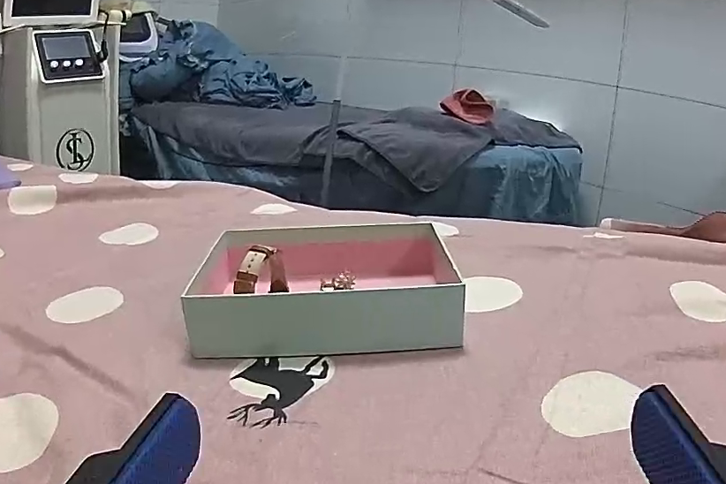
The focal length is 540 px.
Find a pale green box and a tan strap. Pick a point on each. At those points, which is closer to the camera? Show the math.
Pale green box: pixel (321, 321), depth ≈ 36.4 cm
Tan strap: pixel (256, 263), depth ≈ 40.3 cm
Depths: 36.4 < 40.3
Answer: pale green box
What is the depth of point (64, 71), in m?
1.305
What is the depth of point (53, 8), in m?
1.347
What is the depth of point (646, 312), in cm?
41.3
